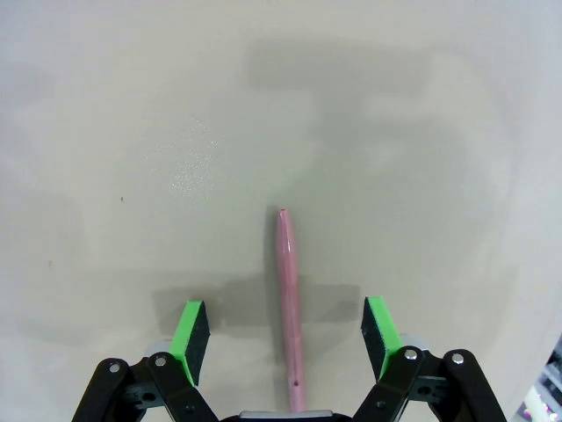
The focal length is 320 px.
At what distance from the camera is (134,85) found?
118 millimetres

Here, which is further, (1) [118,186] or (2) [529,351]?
(2) [529,351]

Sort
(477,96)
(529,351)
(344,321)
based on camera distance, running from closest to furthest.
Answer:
(477,96) < (344,321) < (529,351)

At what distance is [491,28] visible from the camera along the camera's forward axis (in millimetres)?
116

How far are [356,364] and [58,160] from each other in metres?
0.195

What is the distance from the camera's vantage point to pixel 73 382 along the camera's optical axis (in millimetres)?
169

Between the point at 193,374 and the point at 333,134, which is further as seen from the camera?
the point at 333,134

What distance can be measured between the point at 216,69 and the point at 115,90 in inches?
1.79

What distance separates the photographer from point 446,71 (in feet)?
0.405

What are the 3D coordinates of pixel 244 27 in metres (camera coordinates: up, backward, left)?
(0.079, -0.114, 0.015)

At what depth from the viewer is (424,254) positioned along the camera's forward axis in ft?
0.499

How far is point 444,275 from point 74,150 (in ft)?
0.651

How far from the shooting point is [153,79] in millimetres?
118

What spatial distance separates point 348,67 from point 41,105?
14.3 centimetres

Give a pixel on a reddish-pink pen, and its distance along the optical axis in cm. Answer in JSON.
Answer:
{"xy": [289, 298], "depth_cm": 15.0}

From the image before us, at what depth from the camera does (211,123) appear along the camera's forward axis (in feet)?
0.413

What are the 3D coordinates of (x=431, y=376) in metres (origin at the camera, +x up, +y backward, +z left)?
(-0.052, -0.089, -0.050)

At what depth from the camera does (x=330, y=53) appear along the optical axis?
119mm
